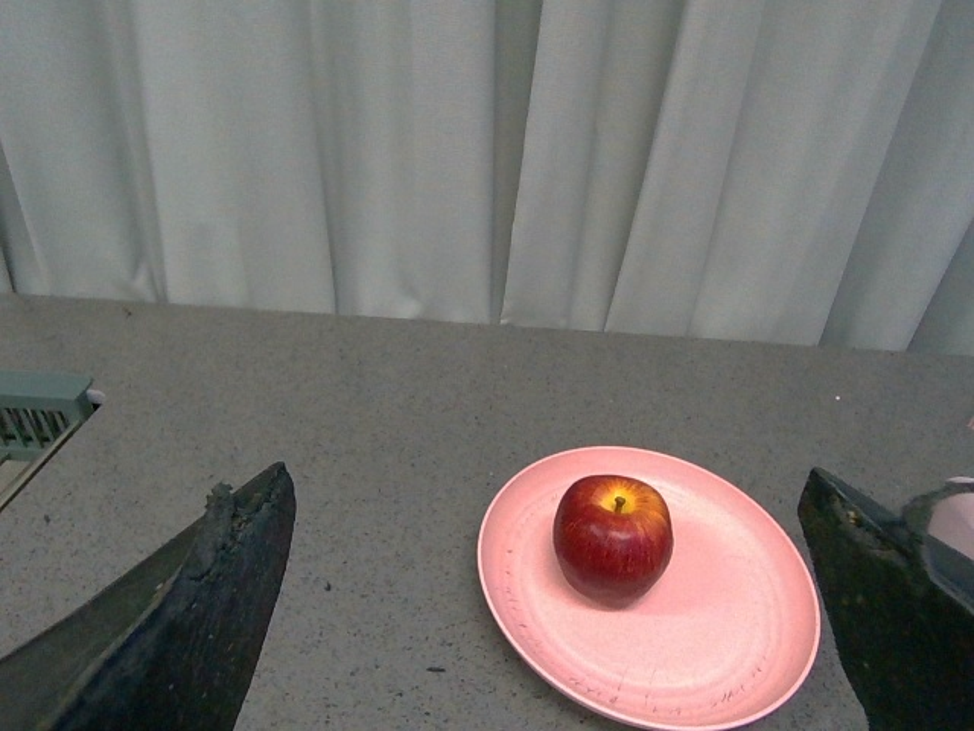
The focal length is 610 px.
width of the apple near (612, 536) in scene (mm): 76
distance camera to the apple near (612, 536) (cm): 37.2
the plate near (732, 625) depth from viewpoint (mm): 397
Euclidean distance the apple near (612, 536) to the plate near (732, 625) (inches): 4.3
